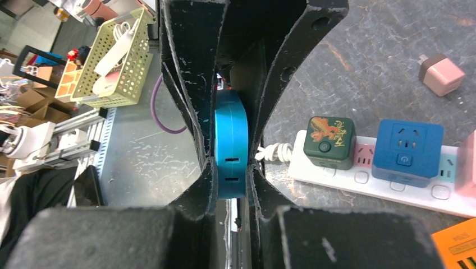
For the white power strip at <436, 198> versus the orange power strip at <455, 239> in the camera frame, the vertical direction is up.
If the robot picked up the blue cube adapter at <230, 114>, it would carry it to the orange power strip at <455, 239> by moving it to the right in the frame.
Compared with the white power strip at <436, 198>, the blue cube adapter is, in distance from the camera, closer.
